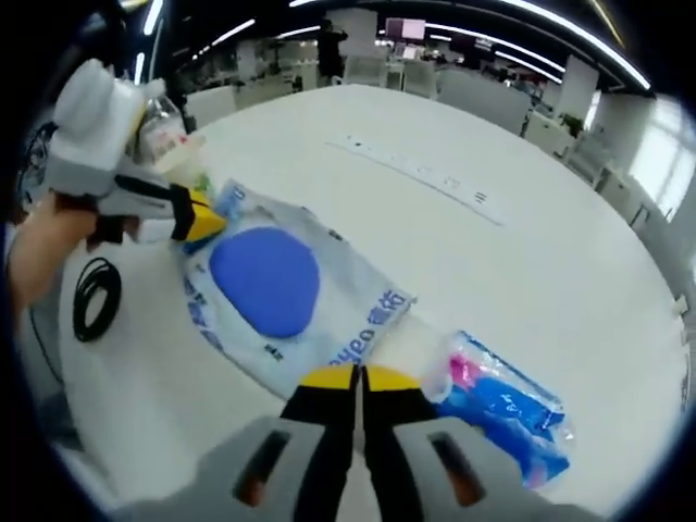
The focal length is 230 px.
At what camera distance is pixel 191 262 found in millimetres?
166

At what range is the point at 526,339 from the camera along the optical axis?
147 mm

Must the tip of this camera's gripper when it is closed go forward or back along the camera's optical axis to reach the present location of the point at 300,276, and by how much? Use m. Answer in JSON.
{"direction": "forward", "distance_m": 0.034}

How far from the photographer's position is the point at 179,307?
150 mm

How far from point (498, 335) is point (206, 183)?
1.019 feet

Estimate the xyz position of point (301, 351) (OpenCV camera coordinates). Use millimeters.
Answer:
(-36, 55, 134)

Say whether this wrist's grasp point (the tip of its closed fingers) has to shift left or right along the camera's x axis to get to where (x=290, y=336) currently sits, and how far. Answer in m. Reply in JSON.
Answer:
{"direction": "left", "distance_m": 0.055}

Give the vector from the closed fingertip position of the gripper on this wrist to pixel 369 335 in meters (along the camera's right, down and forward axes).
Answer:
(-0.004, -0.010, 0.012)

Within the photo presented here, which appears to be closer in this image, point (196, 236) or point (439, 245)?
point (196, 236)

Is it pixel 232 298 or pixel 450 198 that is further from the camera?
pixel 450 198

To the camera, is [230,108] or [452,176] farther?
[230,108]

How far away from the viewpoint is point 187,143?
18.2cm

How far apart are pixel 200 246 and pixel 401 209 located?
205 mm

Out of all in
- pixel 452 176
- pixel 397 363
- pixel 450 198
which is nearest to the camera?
pixel 397 363

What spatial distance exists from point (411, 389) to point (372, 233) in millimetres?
151

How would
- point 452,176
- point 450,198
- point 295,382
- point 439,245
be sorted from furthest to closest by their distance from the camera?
point 452,176 → point 450,198 → point 439,245 → point 295,382

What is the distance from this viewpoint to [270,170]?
274 mm

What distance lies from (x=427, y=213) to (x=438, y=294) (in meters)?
0.10

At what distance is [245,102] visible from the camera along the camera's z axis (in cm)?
330.4

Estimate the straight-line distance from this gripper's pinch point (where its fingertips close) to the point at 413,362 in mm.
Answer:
30

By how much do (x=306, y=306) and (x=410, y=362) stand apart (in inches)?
3.16

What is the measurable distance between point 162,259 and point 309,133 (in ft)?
1.04

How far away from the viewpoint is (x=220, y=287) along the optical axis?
0.15 m

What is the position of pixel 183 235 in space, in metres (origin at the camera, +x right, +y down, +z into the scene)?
(-0.140, -0.024, 0.142)

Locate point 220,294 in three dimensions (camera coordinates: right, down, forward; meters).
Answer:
(-0.108, 0.023, 0.155)

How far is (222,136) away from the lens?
382 millimetres

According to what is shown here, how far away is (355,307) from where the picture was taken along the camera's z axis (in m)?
0.15
